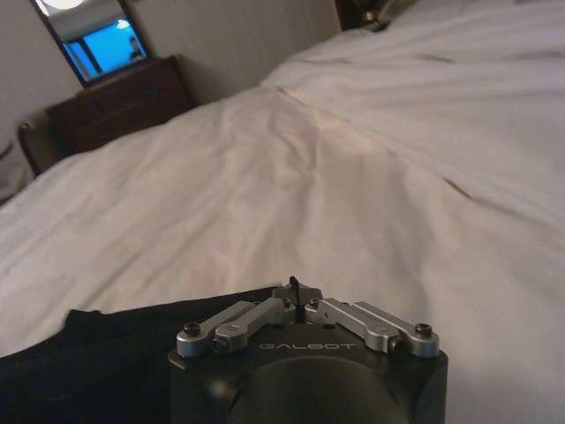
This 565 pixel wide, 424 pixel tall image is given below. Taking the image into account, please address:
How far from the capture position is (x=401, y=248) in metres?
0.37

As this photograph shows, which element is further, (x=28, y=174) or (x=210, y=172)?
(x=28, y=174)

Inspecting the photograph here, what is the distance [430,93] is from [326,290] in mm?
333

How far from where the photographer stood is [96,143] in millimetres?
2911

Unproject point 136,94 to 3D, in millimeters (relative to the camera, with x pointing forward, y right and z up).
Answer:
(2822, -1173, 983)

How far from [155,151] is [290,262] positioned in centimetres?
85.6

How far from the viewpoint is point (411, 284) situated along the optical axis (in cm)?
32.4

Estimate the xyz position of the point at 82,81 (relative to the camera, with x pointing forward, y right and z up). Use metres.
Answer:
(3.048, -1.752, 1.184)

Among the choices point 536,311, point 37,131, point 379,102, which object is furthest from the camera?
point 37,131

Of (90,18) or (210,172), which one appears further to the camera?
(90,18)

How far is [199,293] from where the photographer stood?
430 mm

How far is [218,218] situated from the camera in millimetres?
582

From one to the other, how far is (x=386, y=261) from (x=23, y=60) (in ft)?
12.24

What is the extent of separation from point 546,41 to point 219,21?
3.22 m

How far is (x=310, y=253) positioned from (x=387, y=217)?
0.10m

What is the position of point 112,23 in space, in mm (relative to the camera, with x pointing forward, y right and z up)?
(2954, -1439, 1652)

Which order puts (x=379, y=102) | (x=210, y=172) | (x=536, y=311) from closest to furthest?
1. (x=536, y=311)
2. (x=379, y=102)
3. (x=210, y=172)

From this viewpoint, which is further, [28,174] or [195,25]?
[195,25]

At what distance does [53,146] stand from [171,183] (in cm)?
275.5

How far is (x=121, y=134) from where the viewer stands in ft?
9.57

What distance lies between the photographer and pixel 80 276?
0.55 m

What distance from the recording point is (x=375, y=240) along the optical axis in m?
0.39

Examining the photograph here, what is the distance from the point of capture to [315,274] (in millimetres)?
380
